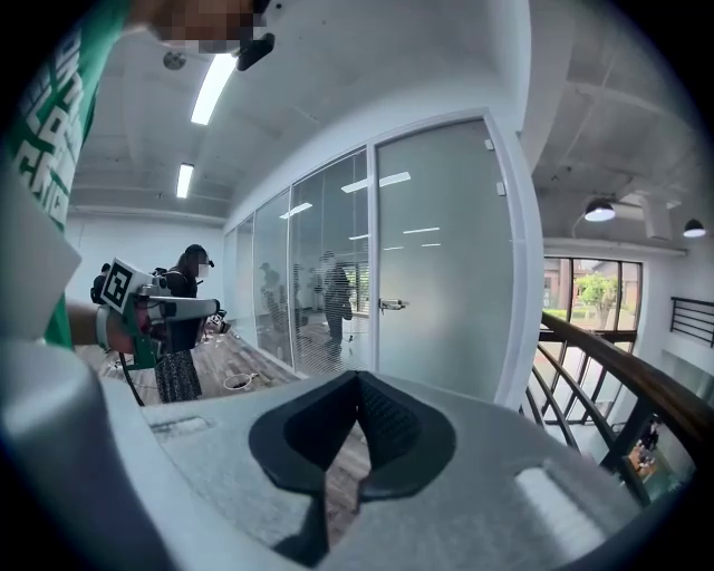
What's the depth to the point at (263,336)? Reply in plain English.
=> Looking through the camera, the point at (263,336) is about 2.16 m away.
Distance of the point near (441,291) from the lens? Reply in plain English.
=> Looking through the camera, the point near (441,291) is about 0.94 m away.
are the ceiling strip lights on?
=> yes, they're lit
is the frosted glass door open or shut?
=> shut
How far away from the viewer does the point at (343,216) sit? Reply in plain English.
=> The point at (343,216) appears at a camera distance of 1.29 m.
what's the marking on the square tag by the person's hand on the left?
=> black and white fiducial-style pattern
